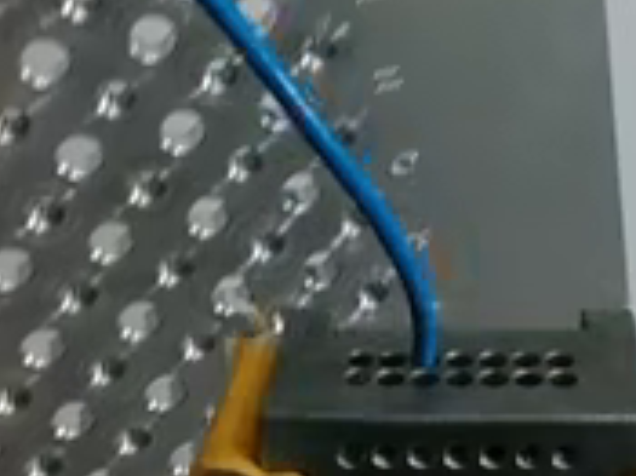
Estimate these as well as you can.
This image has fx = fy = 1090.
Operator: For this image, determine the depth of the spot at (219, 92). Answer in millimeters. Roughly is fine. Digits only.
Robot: 219
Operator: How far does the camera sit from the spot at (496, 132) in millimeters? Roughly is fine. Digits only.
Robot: 235
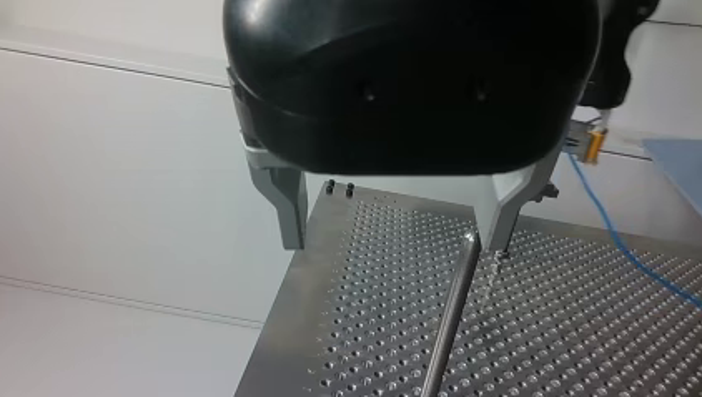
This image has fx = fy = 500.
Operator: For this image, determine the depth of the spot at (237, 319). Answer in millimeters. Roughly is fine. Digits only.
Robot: 1458
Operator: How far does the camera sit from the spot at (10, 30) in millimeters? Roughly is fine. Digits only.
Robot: 1343
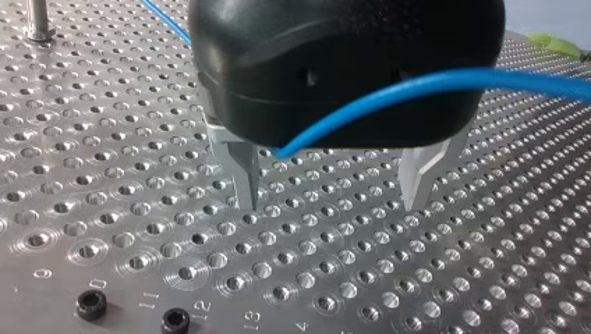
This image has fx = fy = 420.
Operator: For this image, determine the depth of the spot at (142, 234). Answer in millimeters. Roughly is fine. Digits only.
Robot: 186
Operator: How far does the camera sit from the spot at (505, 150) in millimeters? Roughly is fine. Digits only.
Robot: 349
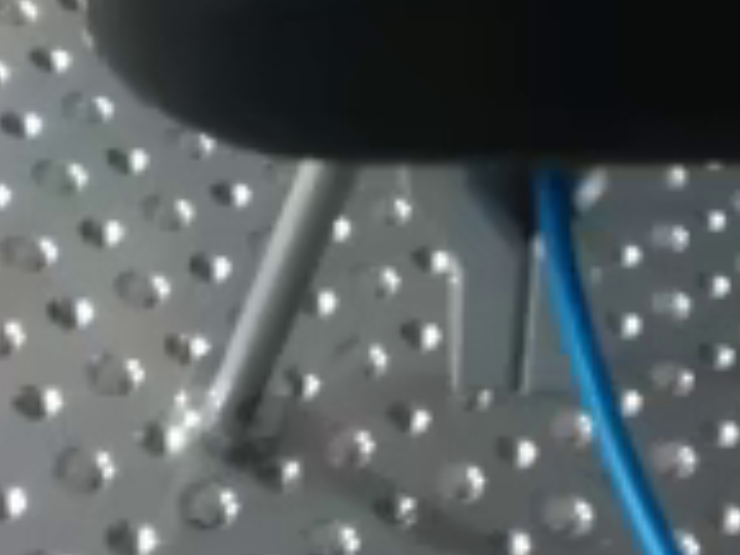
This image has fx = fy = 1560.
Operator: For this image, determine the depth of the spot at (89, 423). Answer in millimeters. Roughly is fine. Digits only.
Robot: 249
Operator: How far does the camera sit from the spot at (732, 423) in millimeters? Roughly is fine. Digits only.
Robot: 295
